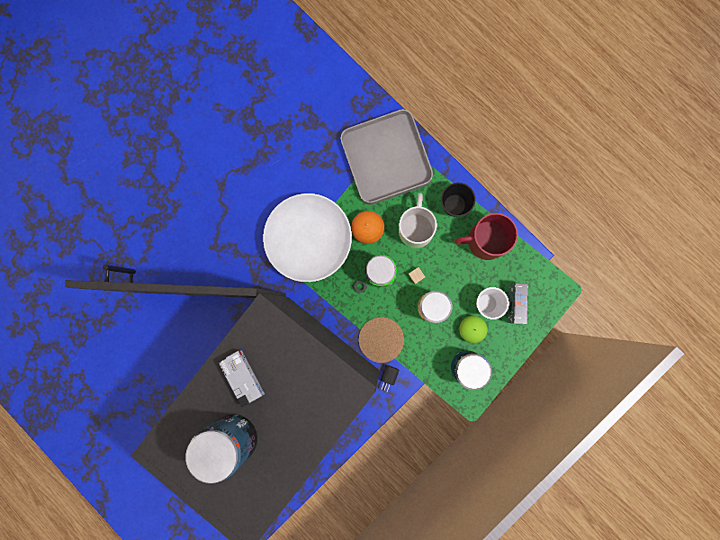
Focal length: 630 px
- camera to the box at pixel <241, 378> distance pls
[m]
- 1.08 m.
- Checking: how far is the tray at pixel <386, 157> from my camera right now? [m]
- I'd estimate 1.43 m.
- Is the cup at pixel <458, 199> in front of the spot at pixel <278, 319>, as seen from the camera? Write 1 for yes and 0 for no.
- 0
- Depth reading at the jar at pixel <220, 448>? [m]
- The jar at pixel <220, 448> sits about 0.95 m away.
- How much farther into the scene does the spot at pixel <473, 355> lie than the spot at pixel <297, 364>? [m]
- That's about 0.19 m.
